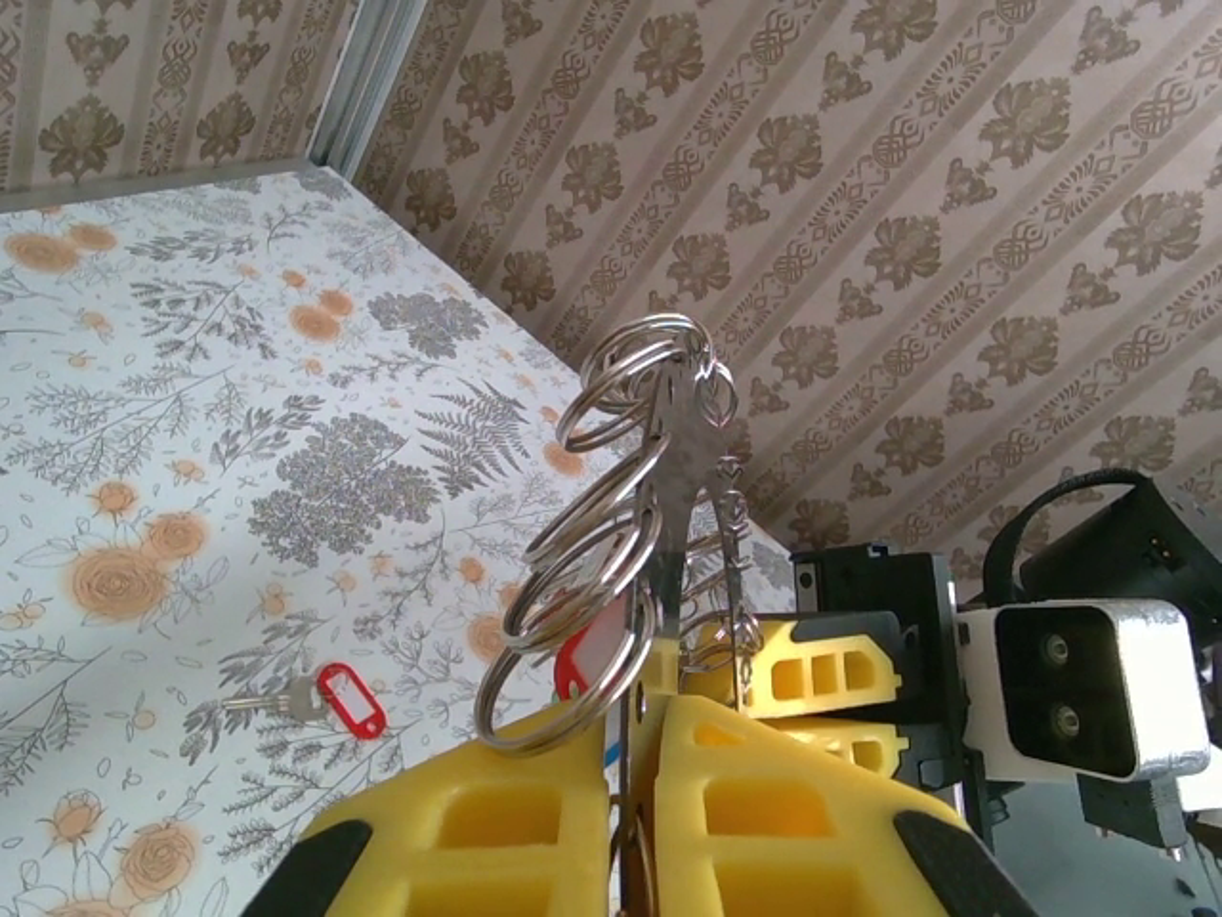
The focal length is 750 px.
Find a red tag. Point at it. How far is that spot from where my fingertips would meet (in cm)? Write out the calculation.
Where the fingertips would meet: pixel (631, 732), depth: about 9.4 cm
Red tag: pixel (340, 686), depth: about 41.7 cm
Forward = object depth - fingertip depth = 41.7 - 9.4 = 32.3 cm
Right of the fingertips: about -15.8 cm
Down from the fingertips: about 9.4 cm
Total distance = sqrt(forward^2 + right^2 + down^2) = sqrt(32.3^2 + (-15.8)^2 + 9.4^2) = 37.2 cm
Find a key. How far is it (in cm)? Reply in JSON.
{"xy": [298, 702], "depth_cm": 40.2}
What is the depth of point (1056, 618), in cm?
19.6
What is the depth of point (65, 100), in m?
0.54
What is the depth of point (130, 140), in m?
0.61
